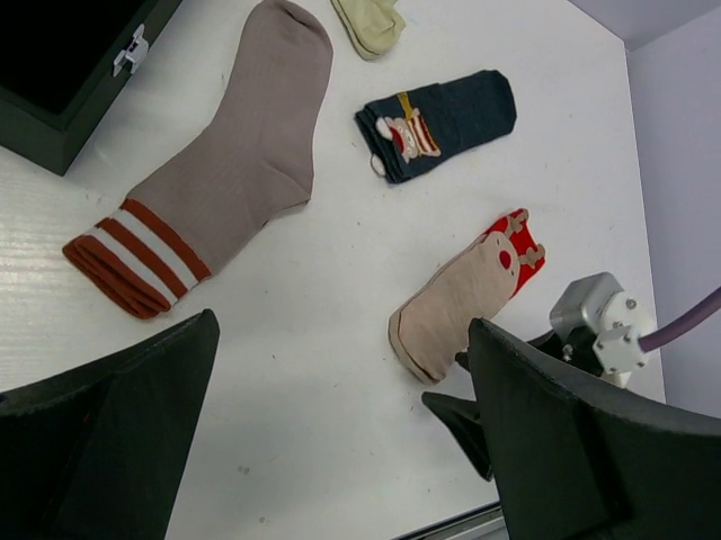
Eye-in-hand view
Q1. If the image gets a direction arrow showing which way the gripper must move to reach the beige knit sock seen at <181, 224>, does it point right or left?
A1. left

Q2. To push the beige knit sock seen at <181, 224> off the nearer of the photo's left and right edges, which side of it do I poke, right or left?
A2. right

Q3. Moving sideways, through which edge could the black hinged case seen at <71, 53> leave the frame only after the longer trip: right or left?
A3. right

Q4. If grasping right here misses the red-and-white striped cuff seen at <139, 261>, should the retry be further to the right or left in the camera view?
A4. left

